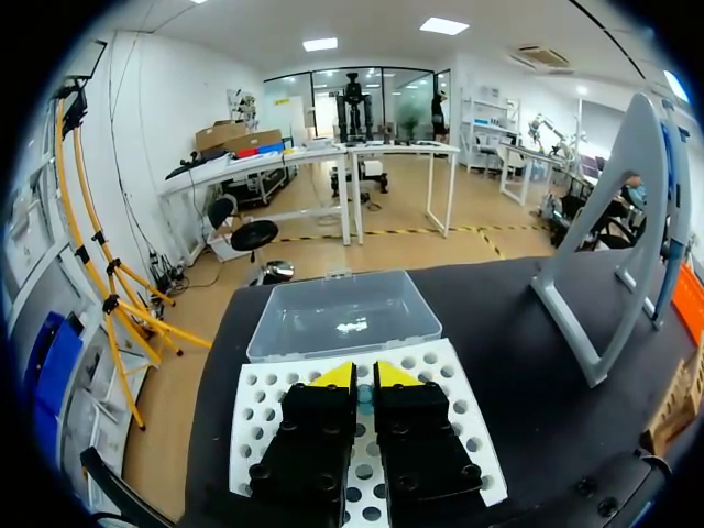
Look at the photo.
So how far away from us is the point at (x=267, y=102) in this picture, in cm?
392.1 centimeters

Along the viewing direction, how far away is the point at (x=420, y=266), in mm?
1561 millimeters

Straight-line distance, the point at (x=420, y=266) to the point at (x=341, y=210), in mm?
688 millimeters

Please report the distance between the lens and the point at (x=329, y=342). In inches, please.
7.8 inches

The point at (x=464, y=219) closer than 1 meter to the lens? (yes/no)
No

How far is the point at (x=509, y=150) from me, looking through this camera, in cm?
236.4 centimeters

